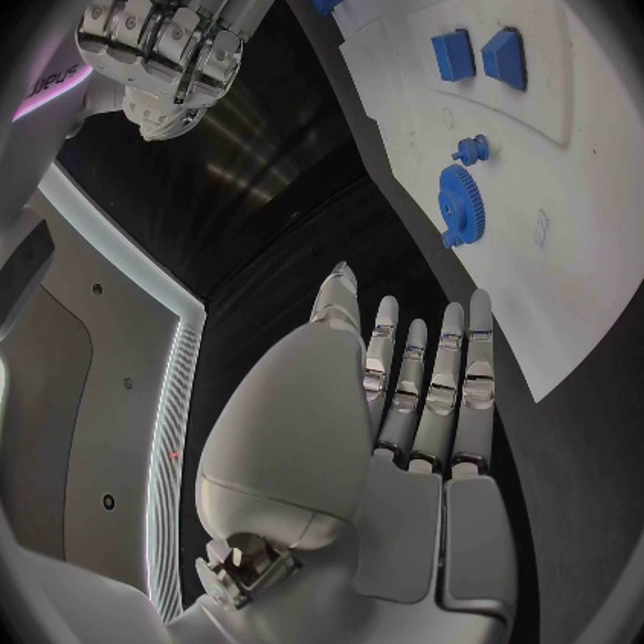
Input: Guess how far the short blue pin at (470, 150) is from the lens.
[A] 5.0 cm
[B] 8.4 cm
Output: B
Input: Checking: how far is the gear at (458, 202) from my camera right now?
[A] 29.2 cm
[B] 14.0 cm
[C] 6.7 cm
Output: B
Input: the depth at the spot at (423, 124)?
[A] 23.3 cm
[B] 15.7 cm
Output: B
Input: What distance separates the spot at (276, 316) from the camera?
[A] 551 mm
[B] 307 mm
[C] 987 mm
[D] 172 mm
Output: C
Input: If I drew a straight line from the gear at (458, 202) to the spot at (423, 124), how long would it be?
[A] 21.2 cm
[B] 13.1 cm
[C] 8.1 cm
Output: C
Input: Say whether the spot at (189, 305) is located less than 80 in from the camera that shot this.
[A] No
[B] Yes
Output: B
